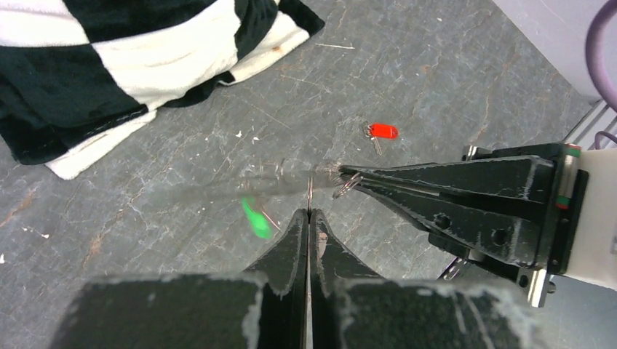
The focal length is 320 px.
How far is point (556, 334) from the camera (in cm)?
47.7
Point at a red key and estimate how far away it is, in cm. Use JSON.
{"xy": [380, 130], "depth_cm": 50.6}
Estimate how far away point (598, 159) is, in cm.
13.7
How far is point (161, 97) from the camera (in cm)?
40.6
